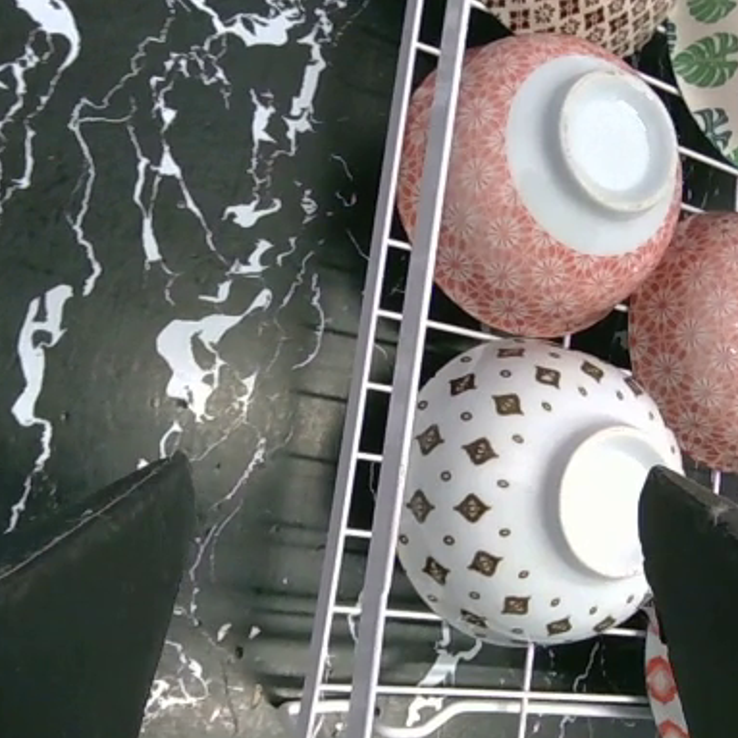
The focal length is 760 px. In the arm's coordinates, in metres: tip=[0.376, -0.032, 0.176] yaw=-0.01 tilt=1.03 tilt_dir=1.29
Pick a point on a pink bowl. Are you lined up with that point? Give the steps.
Pink bowl: at (527, 199)
Spot straight below the gripper: (249, 467)
Offset right in the image ≈ 0.069 m
Offset up in the image ≈ 0.088 m
Image right, in the arm's axes = (cos(yaw), sin(yaw)) = (cos(-0.01), sin(-0.01)) = (1.000, -0.010)
Image up, in the arm's axes = (-sin(yaw), cos(yaw)) = (0.010, 1.000)
Move = offset right * image right + offset up * image up = 0.069 * (1.000, -0.010) + 0.088 * (0.010, 1.000) = (0.070, 0.087) m
Target = tip + move = (0.376, -0.032) + (0.070, 0.087) = (0.446, 0.055) m
Distance to move = sqrt(0.070^2 + 0.087^2) = 0.112 m
Lined up (within 0.02 m)? 0.112 >= 0.02, so no
